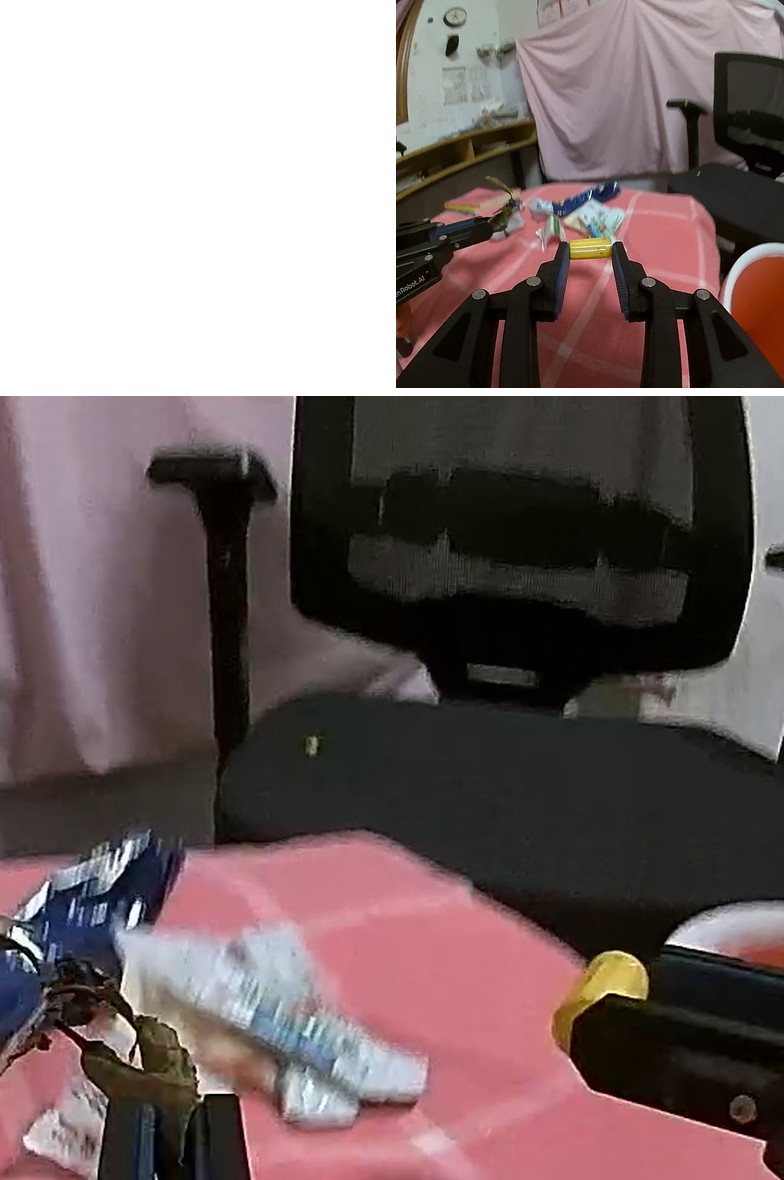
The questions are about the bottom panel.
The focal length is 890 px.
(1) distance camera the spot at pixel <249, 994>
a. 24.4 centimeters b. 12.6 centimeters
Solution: a
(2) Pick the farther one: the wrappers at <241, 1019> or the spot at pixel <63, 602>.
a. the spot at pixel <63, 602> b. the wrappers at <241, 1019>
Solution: a
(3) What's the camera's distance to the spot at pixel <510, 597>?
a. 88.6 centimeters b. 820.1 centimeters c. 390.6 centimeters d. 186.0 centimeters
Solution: a
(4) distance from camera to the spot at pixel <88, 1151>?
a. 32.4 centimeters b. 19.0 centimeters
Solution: b
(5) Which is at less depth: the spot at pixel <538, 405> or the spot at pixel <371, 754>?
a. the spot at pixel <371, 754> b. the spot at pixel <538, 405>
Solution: a
